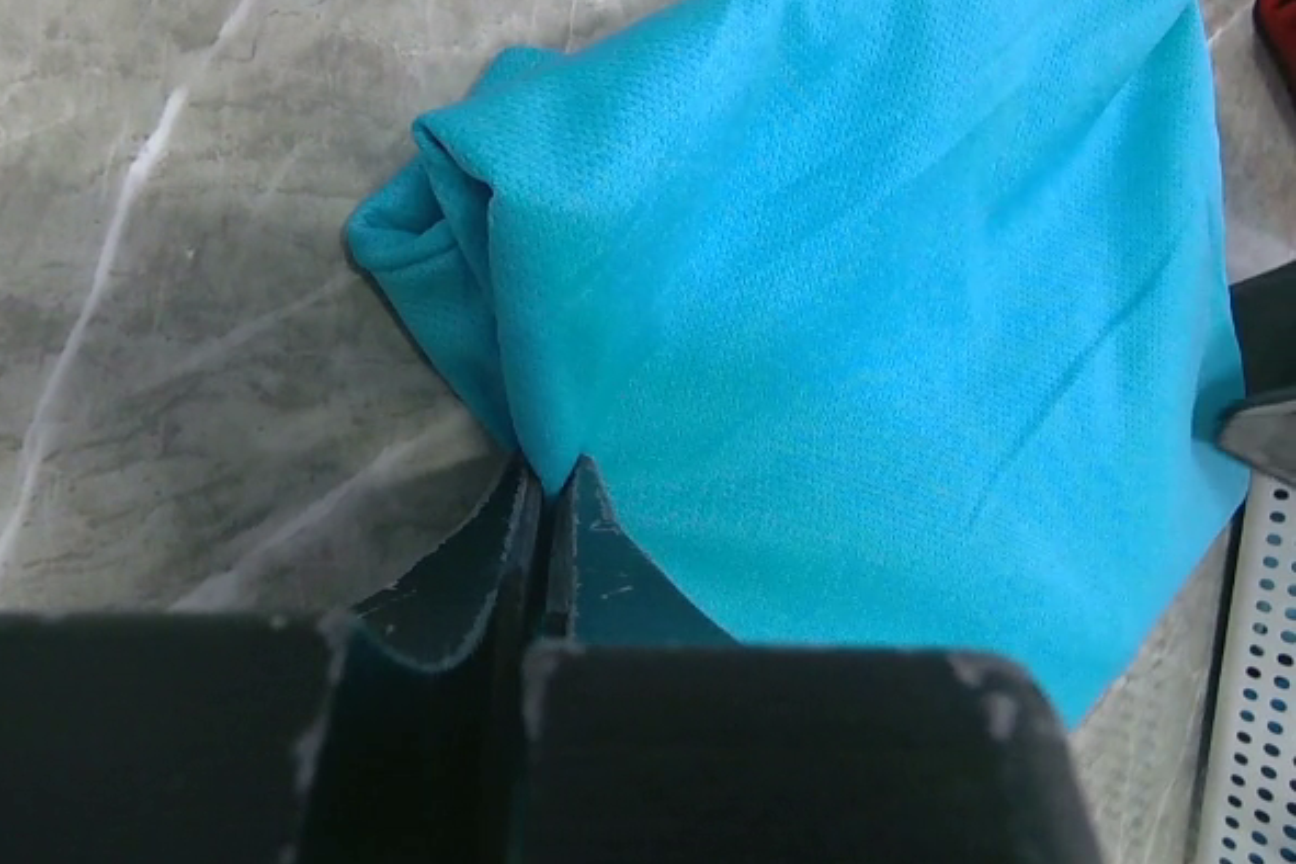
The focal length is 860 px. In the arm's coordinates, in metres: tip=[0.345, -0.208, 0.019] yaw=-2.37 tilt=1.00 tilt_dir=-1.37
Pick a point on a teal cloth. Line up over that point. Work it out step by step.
Teal cloth: at (845, 253)
Spot straight below the gripper: (532, 464)
Error right in the image ≈ 0.058 m
Error up in the image ≈ 0.038 m
Image right, in the arm's axes = (cos(yaw), sin(yaw)) = (cos(-2.37), sin(-2.37)) = (-0.717, -0.697)
Image up, in the arm's axes = (-sin(yaw), cos(yaw)) = (0.697, -0.717)
Move = error right * image right + error up * image up = 0.058 * (-0.717, -0.697) + 0.038 * (0.697, -0.717) = (-0.015, -0.068) m
Goal = tip + move = (0.345, -0.208) + (-0.015, -0.068) = (0.330, -0.276) m
Distance to move = sqrt((-0.015)^2 + (-0.068)^2) = 0.070 m
Lined up already (within 0.02 m)? 0.070 >= 0.02, so no
